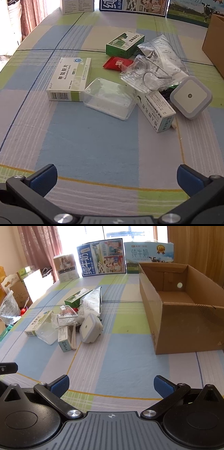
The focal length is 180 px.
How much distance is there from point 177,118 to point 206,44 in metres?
0.325

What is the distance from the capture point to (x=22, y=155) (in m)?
0.251

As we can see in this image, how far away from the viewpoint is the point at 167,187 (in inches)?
8.98

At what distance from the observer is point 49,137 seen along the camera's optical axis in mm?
276

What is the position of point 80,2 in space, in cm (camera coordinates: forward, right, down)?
(62.8, -12.7, -43.2)

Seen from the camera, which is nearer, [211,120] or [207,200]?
[207,200]

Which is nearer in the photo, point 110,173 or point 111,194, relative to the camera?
point 111,194

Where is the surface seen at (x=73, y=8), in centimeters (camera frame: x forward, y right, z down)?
(63.9, -15.4, -41.2)

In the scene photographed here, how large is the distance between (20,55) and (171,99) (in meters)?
0.402

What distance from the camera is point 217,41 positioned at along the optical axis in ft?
1.381

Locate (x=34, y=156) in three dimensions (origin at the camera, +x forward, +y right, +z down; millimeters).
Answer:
(252, -115, 65)

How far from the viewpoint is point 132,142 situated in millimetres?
277

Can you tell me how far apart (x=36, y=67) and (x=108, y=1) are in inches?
17.52

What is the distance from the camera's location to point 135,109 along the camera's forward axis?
326mm

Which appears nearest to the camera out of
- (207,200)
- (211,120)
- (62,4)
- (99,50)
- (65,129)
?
(207,200)

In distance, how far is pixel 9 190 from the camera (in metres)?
0.078

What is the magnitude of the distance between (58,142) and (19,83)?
18.9cm

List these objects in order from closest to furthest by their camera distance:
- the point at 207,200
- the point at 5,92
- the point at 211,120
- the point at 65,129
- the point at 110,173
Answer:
1. the point at 207,200
2. the point at 110,173
3. the point at 65,129
4. the point at 211,120
5. the point at 5,92

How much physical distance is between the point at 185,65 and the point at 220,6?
1.396 feet

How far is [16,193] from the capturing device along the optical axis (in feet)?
0.242

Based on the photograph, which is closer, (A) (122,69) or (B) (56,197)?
(B) (56,197)

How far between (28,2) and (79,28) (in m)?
1.231

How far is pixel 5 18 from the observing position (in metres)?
1.053
